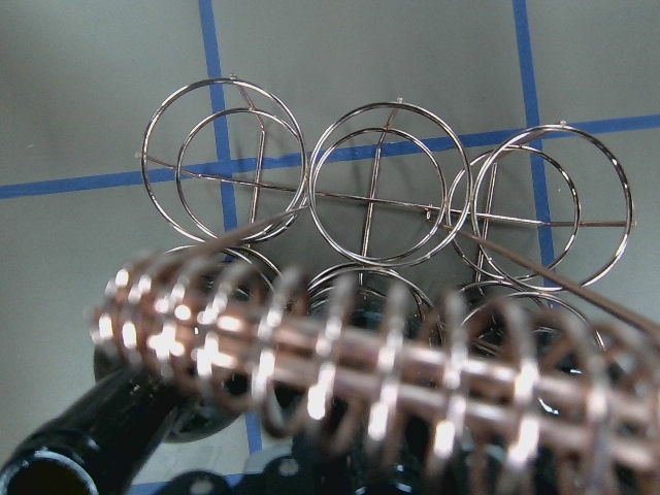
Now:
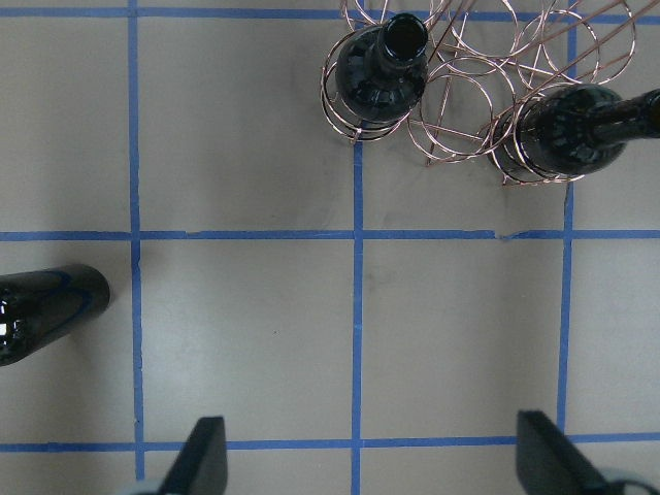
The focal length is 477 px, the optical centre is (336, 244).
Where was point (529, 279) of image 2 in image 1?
out of view
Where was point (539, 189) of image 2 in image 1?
hidden
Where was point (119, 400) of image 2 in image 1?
out of view
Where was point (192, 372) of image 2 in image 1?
out of view
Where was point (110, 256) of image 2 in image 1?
out of view
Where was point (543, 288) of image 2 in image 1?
out of view
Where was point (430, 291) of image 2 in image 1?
out of view
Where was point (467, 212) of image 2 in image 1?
hidden
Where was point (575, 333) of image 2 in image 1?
out of view
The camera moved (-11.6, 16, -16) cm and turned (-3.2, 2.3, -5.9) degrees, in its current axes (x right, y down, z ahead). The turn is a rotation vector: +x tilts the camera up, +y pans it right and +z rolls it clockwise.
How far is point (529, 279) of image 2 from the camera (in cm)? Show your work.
In image 1: out of view, so can't triangulate
Depth by eye ≈ 54.0 cm
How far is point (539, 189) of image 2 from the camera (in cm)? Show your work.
In image 1: hidden, so can't triangulate
Depth by eye ≈ 53.4 cm
